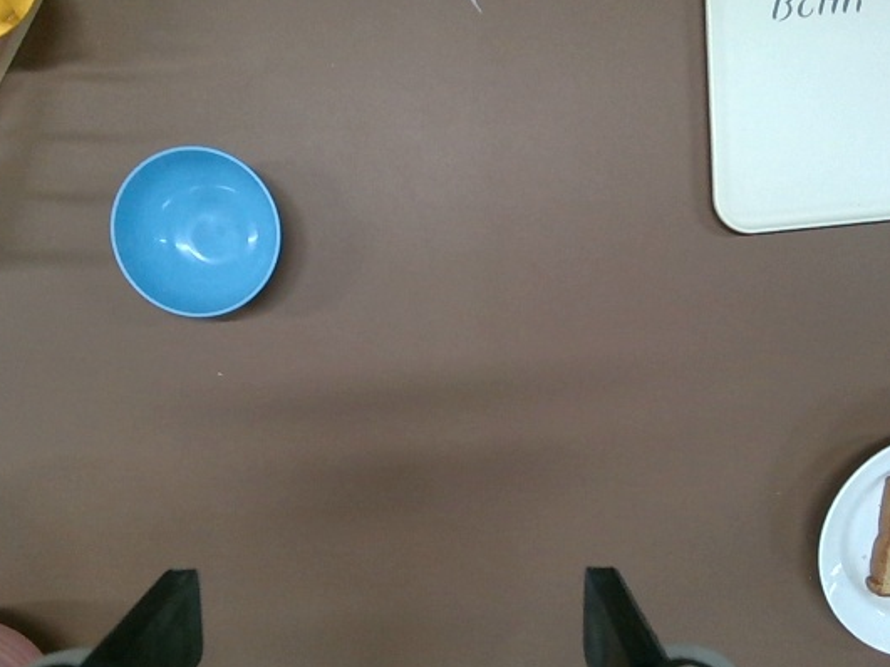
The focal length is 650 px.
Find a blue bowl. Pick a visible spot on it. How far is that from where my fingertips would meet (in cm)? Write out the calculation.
Where the fingertips would meet: at (395, 581), depth ~ 16.4 cm
Blue bowl: at (193, 218), depth ~ 54.8 cm
Forward = object depth - fingertip depth = 54.8 - 16.4 = 38.4 cm
Right of the fingertips ~ -19.5 cm
Down from the fingertips ~ -16.2 cm
Total distance = sqrt(forward**2 + right**2 + down**2) = sqrt(38.4**2 + (-19.5)**2 + (-16.2)**2) = 46.0 cm
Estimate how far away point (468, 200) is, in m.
0.564
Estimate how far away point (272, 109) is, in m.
0.550
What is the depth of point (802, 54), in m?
0.553
